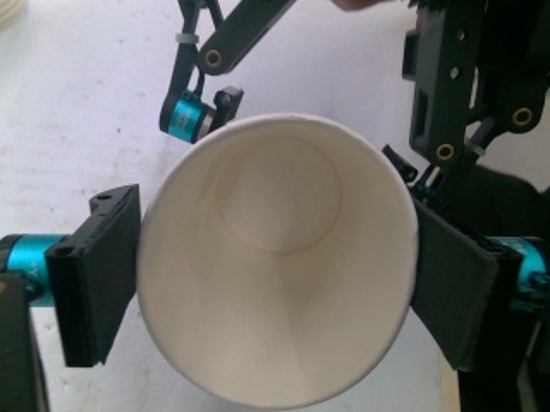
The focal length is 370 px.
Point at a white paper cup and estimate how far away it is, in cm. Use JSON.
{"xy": [279, 237], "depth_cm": 14.0}
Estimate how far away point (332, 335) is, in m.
0.097
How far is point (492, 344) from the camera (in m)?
0.070
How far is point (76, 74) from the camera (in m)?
0.262
